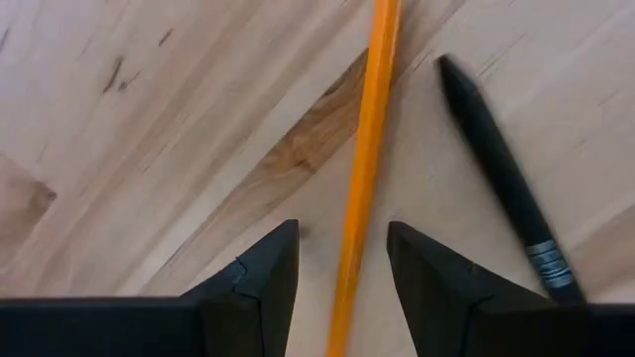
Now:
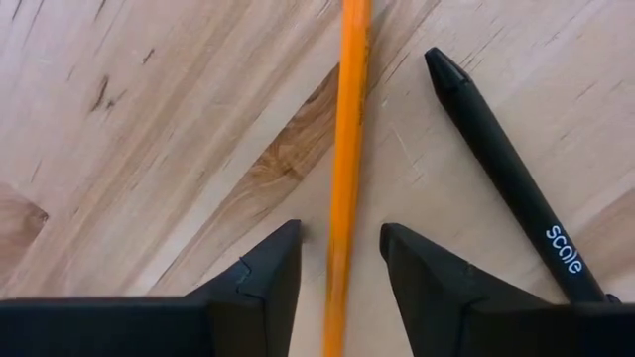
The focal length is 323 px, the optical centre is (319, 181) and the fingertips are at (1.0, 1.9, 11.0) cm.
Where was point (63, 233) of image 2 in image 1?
[71, 212]
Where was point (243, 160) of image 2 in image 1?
[256, 149]
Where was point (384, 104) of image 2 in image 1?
[405, 102]
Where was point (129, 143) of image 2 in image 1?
[142, 125]
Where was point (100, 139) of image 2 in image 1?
[112, 120]
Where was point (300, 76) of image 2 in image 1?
[319, 68]
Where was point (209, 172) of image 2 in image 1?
[222, 159]
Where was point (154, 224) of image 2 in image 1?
[164, 207]
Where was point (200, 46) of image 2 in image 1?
[219, 31]
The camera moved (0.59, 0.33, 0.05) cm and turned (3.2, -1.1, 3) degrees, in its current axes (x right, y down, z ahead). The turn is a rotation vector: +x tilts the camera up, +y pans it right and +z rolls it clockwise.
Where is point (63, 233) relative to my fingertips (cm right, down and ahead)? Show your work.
In image 1: (71, 212)
Lens distortion: small
Corrected for the turn = (71, 212) rotated by (-3.2, 1.1, -3) degrees = (81, 242)
Shift in x = 81 - 63 = 18 px
Pixels from centre = 81 - 319 = -238 px
Depth = (focal length * move right - pixels from centre * move ahead) / shift = (323 * 0.59 - (-238) * 0.05) / 18 = (190.57 - (-11.9)) / 18 = 202.47 / 18 = 11.2 cm
Right of the camera = (x - centre x) * depth / focal length = (63 - 319) * 11.2 / 323 = -8.9 cm
Down from the camera = (y - centre y) * depth / focal length = (233 - 181) * 11.2 / 323 = 1.8 cm
From the fingertips = (right, down, depth) - fingertips = (-8.9, 1.8, 11.2) - (1.0, 1.9, 11.0) = (-9.9, -0.1, 0.2) cm
Would closing now pinch that exact spot? no
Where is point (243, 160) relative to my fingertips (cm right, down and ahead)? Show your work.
In image 1: (256, 149)
Lens distortion: small
Corrected for the turn = (256, 149) rotated by (-3.2, 1.1, -3) degrees = (262, 170)
Shift in x = 262 - 243 = 19 px
Pixels from centre = 262 - 319 = -57 px
Depth = (focal length * move right - pixels from centre * move ahead) / shift = (323 * 0.59 - (-57) * 0.05) / 19 = (190.57 - (-2.85)) / 19 = 193.42 / 19 = 10.2 cm
Right of the camera = (x - centre x) * depth / focal length = (243 - 319) * 10.2 / 323 = -2.4 cm
Down from the camera = (y - centre y) * depth / focal length = (160 - 181) * 10.2 / 323 = -0.7 cm
From the fingertips = (right, down, depth) - fingertips = (-2.4, -0.7, 10.2) - (1.0, 1.9, 11.0) = (-3.4, -2.6, -0.8) cm
Would closing now pinch that exact spot? no
